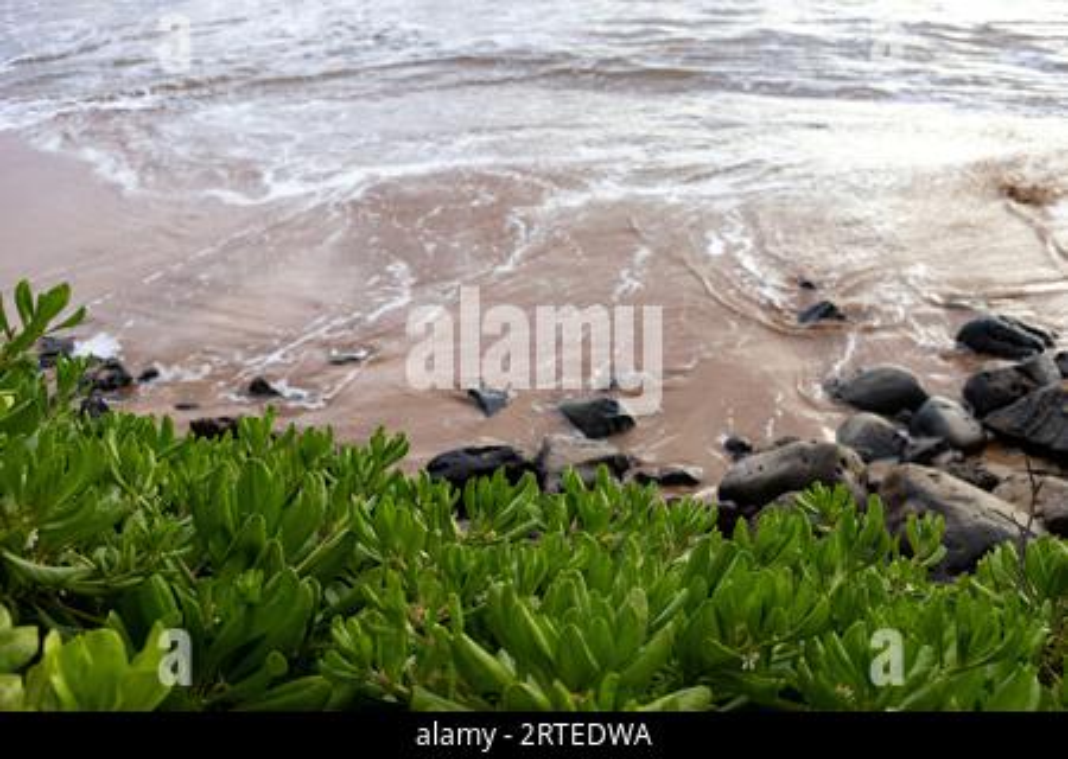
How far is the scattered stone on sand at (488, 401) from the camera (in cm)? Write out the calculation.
Edge pixels: (466, 393), (510, 398)
Physical span ≈ 24.1 cm
Span in pixels = √((510 - 466)² + (398 - 393)²) = 44 px
Focal length ≈ 1190 px
Distance = focal length · physical span / span in pixels = 1190 · 24.1 / 44 = 651.8 cm
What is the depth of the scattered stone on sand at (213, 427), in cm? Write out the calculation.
Edge pixels: (189, 429), (238, 426)
Physical span ≈ 24.0 cm
Span in pixels = √((238 - 189)² + (429 - 426)²) = 49 px
Distance = focal length · physical span / span in pixels = 1190 · 24.0 / 49 = 582.9 cm
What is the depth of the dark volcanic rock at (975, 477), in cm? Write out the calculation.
Edge pixels: (949, 461), (998, 485)
Physical span ≈ 24.7 cm
Span in pixels = √((998 - 949)² + (485 - 461)²) = 55 px
Distance = focal length · physical span / span in pixels = 1190 · 24.7 / 55 = 534.4 cm
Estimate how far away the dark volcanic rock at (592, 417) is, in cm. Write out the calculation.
Edge pixels: (558, 407), (635, 423)
Physical span ≈ 40.3 cm
Span in pixels = √((635 - 558)² + (423 - 407)²) = 79 px
Distance = focal length · physical span / span in pixels = 1190 · 40.3 / 79 = 607.1 cm
